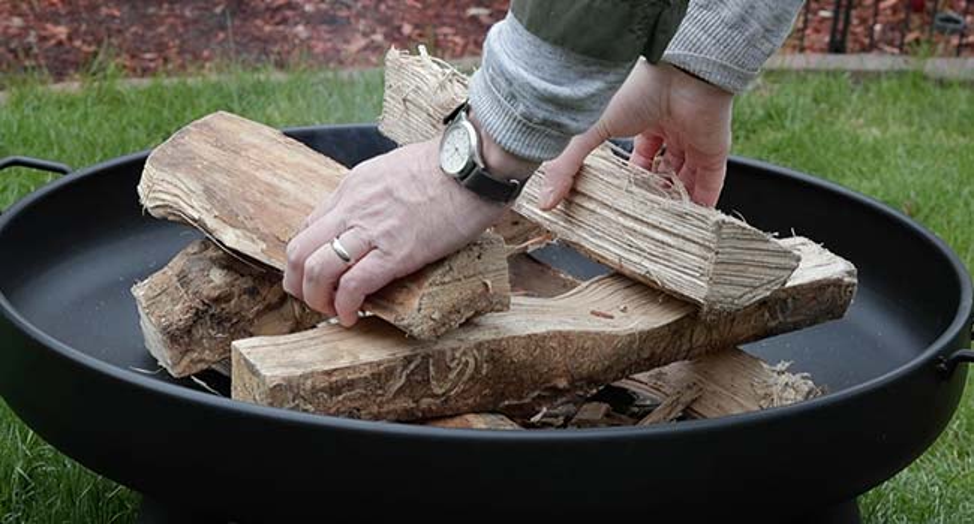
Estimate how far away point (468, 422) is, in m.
1.936
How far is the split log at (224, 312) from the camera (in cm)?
219.7
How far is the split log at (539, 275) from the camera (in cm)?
247.1
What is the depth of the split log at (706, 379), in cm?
222.5
